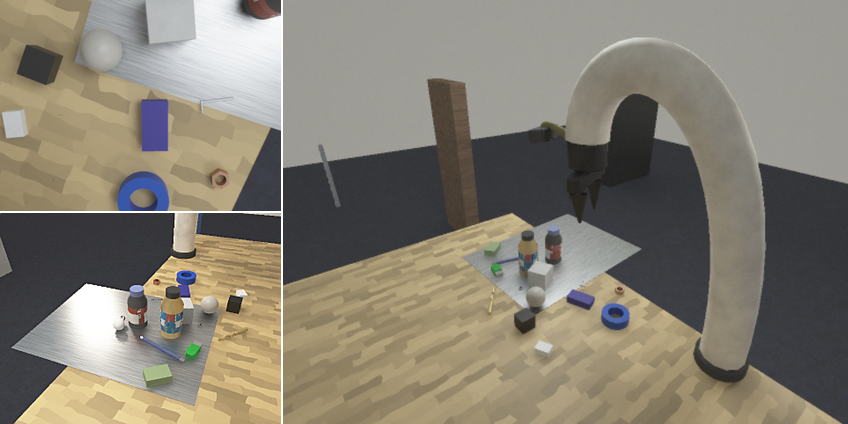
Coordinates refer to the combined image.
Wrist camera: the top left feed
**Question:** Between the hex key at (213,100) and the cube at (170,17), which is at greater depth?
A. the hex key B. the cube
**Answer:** A. the hex key

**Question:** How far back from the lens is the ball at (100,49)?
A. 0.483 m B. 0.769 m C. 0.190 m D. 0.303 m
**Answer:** D. 0.303 m

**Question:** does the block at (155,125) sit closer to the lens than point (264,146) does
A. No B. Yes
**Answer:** B. Yes

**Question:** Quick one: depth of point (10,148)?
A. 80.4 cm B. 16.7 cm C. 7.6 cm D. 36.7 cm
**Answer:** D. 36.7 cm

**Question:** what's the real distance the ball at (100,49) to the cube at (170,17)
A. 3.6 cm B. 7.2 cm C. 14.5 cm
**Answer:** B. 7.2 cm

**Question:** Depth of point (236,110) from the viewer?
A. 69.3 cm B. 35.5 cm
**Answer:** B. 35.5 cm

